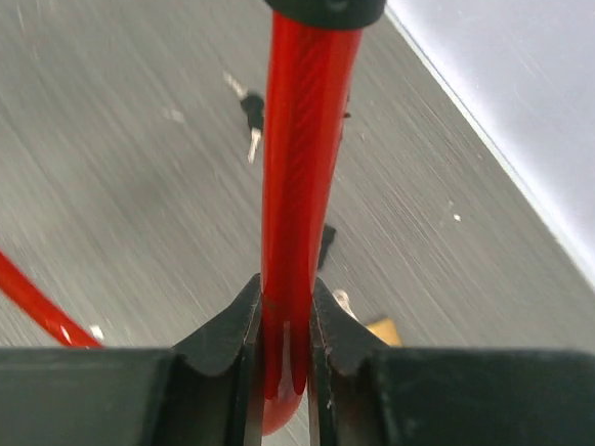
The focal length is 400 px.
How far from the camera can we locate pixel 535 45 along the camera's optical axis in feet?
1.48

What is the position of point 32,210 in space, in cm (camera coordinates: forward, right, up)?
(38.6, -25.9, 1.3)

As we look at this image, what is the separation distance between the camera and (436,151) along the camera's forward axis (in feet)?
1.70

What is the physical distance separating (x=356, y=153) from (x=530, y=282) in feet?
0.89

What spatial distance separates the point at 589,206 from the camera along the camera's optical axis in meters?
0.50

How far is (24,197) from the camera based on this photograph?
15.24 inches

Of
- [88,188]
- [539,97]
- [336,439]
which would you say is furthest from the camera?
[539,97]

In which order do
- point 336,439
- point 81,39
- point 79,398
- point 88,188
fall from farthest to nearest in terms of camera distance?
1. point 81,39
2. point 88,188
3. point 336,439
4. point 79,398

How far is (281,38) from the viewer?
0.07 m

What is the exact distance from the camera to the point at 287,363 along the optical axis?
114mm

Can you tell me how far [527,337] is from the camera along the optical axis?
1.572 feet

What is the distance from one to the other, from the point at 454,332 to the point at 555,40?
0.34m

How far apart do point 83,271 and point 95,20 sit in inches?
11.23

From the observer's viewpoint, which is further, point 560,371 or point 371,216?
point 371,216

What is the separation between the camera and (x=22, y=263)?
14.62 inches

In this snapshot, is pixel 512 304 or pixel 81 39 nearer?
pixel 81 39

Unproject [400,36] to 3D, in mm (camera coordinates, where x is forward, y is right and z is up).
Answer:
(555, 141, 255)

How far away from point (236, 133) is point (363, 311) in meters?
0.24

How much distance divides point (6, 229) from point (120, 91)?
183 mm

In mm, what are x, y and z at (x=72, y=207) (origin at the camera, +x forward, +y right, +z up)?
(396, -224, 16)

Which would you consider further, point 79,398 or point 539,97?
point 539,97

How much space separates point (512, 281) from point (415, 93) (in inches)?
10.63

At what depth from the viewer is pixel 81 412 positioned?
30 mm
